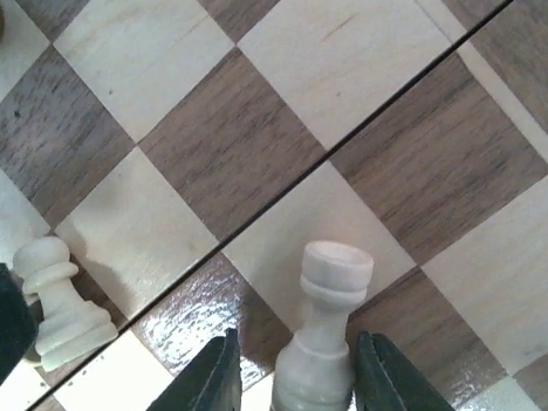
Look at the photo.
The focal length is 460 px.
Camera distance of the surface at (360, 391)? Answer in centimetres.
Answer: 9.1 cm
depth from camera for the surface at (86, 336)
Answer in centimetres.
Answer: 9.7 cm
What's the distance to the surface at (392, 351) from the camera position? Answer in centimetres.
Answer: 7.9 cm
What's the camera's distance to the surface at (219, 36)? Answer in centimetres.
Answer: 9.3 cm
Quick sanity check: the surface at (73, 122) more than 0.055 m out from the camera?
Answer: yes
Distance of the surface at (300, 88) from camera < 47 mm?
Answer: no
